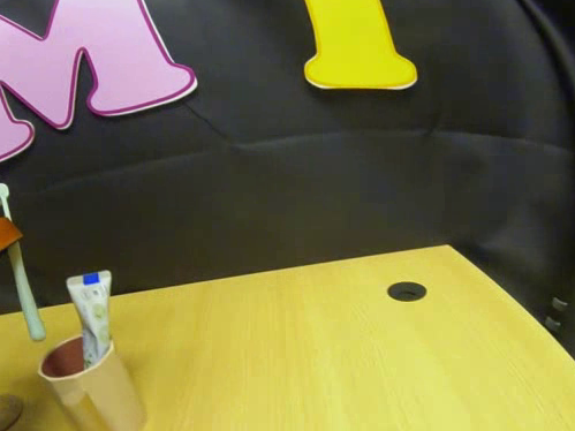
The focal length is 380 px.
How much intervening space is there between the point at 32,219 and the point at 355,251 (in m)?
0.524

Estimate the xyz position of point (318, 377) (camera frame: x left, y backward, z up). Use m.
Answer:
(-0.035, -0.304, -0.159)

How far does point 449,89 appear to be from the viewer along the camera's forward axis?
514mm

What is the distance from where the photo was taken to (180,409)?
27.8 centimetres

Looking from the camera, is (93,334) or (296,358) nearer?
(93,334)

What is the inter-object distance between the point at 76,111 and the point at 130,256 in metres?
0.276

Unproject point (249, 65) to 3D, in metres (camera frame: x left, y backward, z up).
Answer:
(0.035, -0.473, 0.236)

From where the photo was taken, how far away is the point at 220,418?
0.861 ft

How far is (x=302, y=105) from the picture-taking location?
0.503 metres

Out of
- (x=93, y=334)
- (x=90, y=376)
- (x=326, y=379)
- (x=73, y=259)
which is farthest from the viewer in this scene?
(x=73, y=259)

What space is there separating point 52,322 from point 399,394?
55.7cm

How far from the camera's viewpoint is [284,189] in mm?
544

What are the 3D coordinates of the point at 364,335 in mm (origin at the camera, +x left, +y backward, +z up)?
(-85, -359, -133)

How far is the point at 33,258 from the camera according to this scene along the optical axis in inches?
20.63

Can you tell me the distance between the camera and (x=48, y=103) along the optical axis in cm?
43.1

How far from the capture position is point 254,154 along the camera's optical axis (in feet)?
1.699

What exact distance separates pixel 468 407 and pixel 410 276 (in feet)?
0.851

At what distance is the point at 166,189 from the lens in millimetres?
516

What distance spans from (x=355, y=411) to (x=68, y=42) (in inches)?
23.43

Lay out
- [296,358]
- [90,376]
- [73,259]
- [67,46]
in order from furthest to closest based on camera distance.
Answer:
[73,259] > [67,46] > [296,358] > [90,376]

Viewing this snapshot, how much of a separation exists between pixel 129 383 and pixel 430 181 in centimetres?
52.6

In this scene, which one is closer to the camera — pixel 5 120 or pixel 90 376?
pixel 90 376

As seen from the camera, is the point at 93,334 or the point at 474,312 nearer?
the point at 93,334
